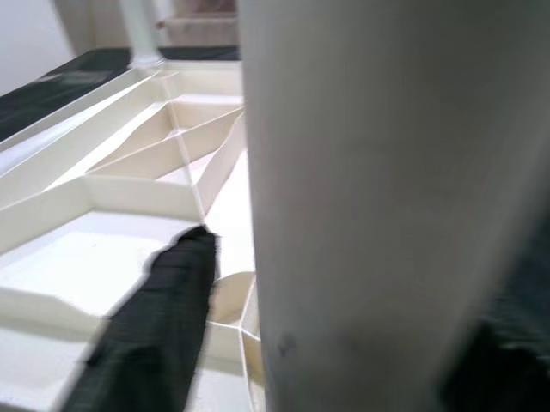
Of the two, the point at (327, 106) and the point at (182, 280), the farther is the point at (182, 280).
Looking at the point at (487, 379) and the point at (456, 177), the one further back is the point at (487, 379).
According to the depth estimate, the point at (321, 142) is 0.04 m from the camera.
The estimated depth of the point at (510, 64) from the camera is 0.03 m.
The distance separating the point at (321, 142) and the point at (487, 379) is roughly 0.06 m.
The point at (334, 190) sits 0.04 m from the camera.
